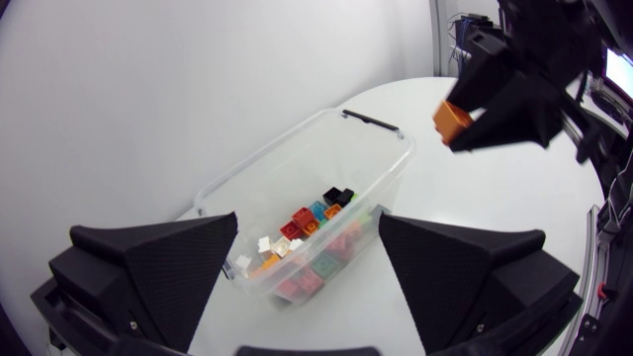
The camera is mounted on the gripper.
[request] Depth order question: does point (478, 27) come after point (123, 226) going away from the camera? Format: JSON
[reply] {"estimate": true}
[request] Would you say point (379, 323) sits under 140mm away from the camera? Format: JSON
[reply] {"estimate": false}
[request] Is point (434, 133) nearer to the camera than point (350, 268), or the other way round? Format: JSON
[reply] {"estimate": "point (350, 268)"}
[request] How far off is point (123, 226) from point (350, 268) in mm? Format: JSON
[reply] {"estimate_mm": 577}
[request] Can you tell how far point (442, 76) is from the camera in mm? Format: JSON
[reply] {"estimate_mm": 808}
